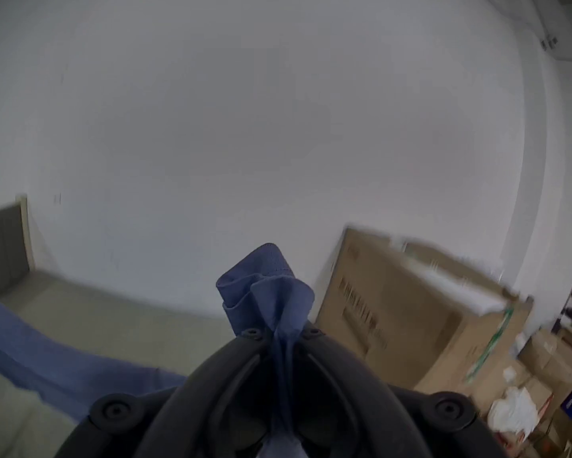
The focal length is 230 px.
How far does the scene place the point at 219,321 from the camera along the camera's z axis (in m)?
0.863

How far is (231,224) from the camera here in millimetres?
815

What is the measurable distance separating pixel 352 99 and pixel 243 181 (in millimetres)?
517

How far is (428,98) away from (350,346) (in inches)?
42.22

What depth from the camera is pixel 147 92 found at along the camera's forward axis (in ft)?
2.029

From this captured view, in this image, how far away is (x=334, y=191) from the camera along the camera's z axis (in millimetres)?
841

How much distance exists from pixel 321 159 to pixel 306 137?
100 mm

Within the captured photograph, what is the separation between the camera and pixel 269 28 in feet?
2.039

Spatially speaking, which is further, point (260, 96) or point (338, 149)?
point (338, 149)

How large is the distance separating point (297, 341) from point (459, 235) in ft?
4.346

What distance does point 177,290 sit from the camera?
85.5 centimetres

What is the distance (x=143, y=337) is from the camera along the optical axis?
24.93 inches

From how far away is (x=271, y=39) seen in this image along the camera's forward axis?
63.7 cm

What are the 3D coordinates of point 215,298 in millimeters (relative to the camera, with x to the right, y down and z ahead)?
(-297, 295, 893)

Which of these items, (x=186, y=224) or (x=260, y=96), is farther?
(x=186, y=224)

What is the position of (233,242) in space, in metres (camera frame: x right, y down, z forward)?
(-0.198, 0.053, 0.837)

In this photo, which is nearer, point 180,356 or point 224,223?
point 180,356

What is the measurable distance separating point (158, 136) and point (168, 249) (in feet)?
1.401

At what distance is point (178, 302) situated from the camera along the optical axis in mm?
871

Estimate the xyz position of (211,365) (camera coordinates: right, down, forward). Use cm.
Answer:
(-2.6, 4.9, 6.8)

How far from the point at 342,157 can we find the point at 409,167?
321 millimetres
